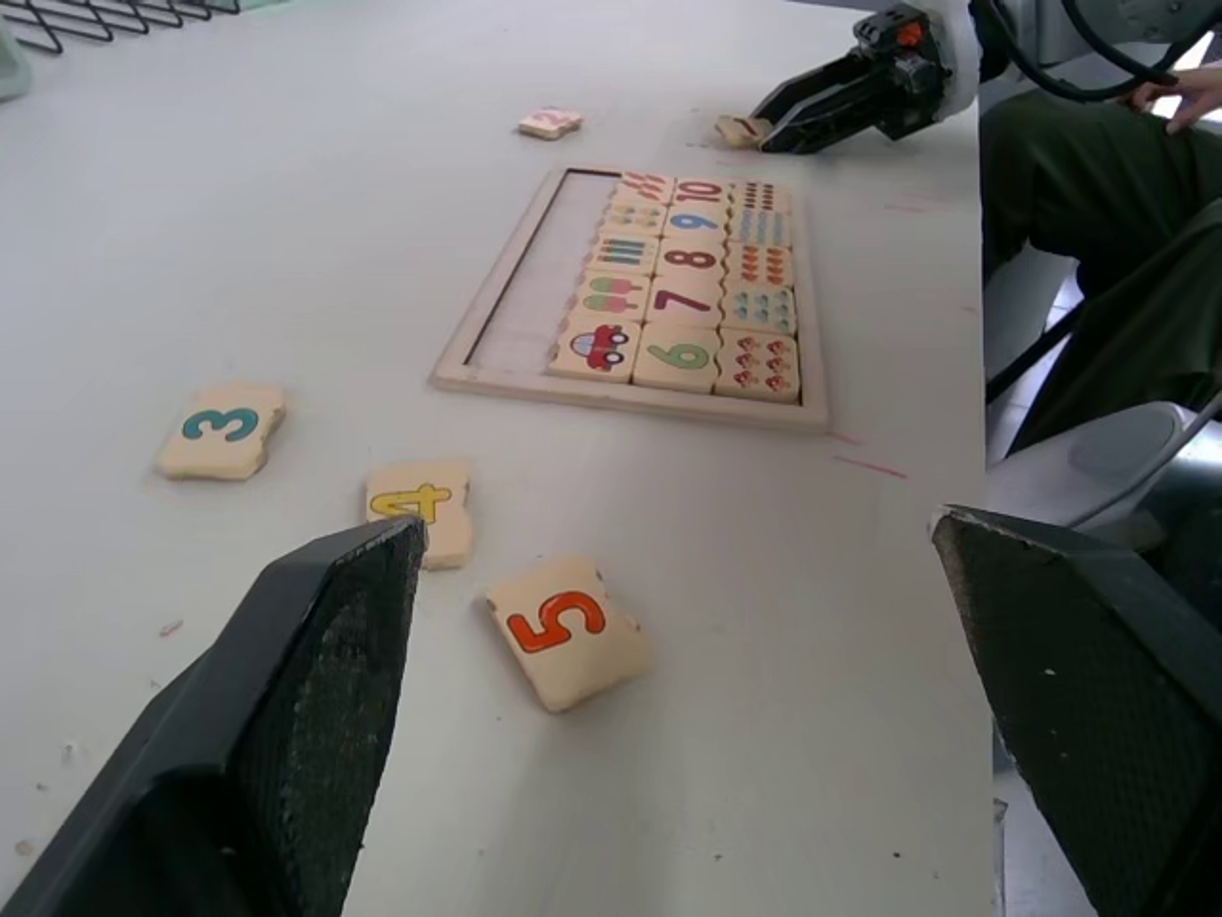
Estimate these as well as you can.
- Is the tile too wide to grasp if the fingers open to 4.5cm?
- No.
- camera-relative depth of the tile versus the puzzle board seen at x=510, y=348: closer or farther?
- Closer.
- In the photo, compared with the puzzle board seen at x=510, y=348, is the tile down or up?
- Down.
